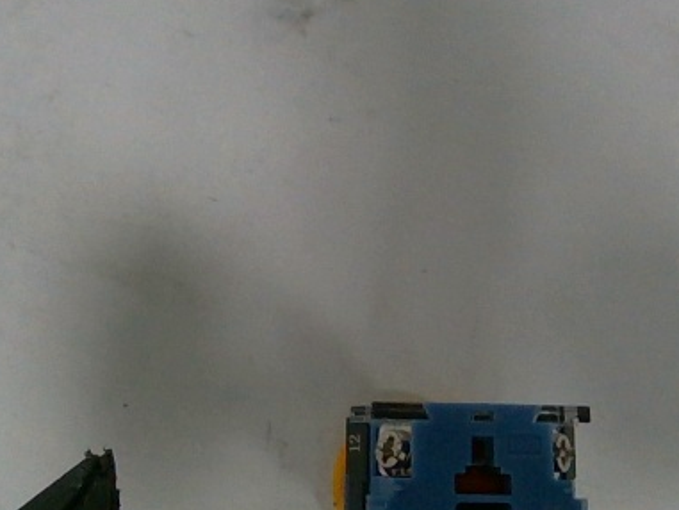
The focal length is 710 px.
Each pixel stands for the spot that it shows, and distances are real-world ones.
<question>Measure how far the spot at pixel (300, 36) and the spot at pixel (61, 329) are from each other. Roughly is fine. Reply in plain English.</question>
<answer>The actual distance between the spot at pixel (300, 36) and the spot at pixel (61, 329) is close to 10 cm.</answer>
<question>which one is more distant the spot at pixel (501, 507) or the spot at pixel (503, 139)
Reply in plain English.</question>
<answer>Of the spot at pixel (501, 507) and the spot at pixel (503, 139), the more distant from the viewpoint is the spot at pixel (503, 139).</answer>
<question>Estimate the camera's range to the spot at pixel (36, 327). Roughly is fine. Reply in plain English.</question>
<answer>Along the camera's viewing axis, the spot at pixel (36, 327) is 18 cm out.</answer>
<question>The spot at pixel (300, 36) is how far from the camera? Roughly is fine. Reply in plain English.</question>
<answer>In this image, the depth of the spot at pixel (300, 36) is roughly 20 cm.</answer>
<question>How long would a straight line from the spot at pixel (36, 327) to the spot at pixel (501, 507) be? Roughly is fine. Reply in plain English.</question>
<answer>Taking depth into account, the spot at pixel (36, 327) and the spot at pixel (501, 507) are 13 cm apart.</answer>
